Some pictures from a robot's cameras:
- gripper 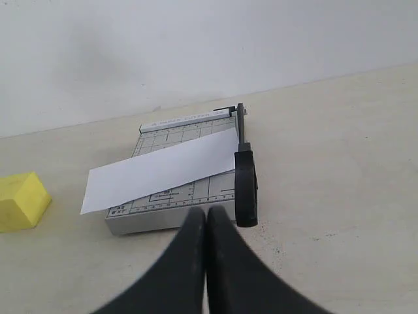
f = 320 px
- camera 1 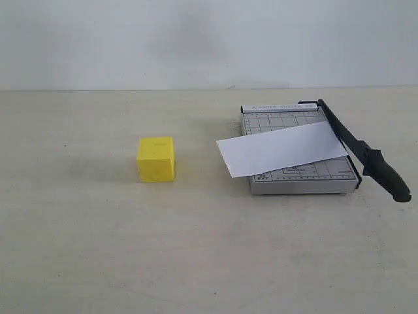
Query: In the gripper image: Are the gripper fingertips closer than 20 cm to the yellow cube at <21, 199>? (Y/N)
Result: N.
